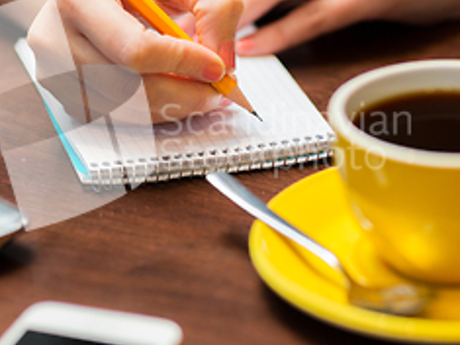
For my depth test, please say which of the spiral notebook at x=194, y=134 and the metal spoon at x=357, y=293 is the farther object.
the spiral notebook
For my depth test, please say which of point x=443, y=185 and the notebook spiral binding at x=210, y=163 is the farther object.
the notebook spiral binding at x=210, y=163
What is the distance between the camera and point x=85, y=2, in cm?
~55.5 cm
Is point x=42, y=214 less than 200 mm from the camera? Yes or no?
no
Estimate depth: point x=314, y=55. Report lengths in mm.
~643 mm
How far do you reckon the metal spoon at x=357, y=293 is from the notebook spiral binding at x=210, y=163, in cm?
~10.3 cm
